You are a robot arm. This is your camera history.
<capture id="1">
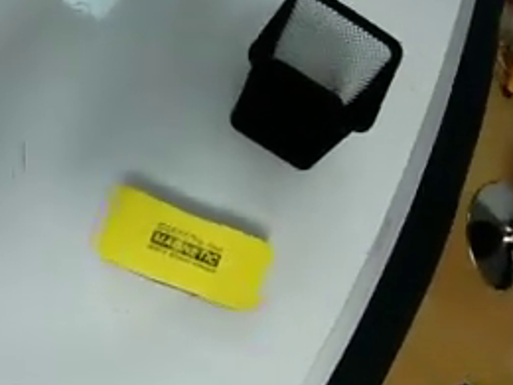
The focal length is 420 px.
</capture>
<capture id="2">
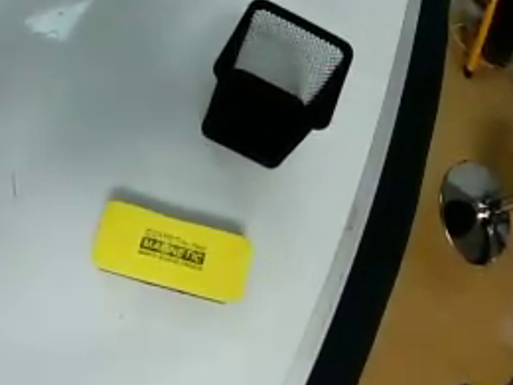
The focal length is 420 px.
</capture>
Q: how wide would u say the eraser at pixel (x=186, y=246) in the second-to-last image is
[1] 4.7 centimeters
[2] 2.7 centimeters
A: 1
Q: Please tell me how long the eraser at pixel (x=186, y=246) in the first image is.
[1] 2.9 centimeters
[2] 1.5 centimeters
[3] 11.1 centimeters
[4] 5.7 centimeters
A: 3
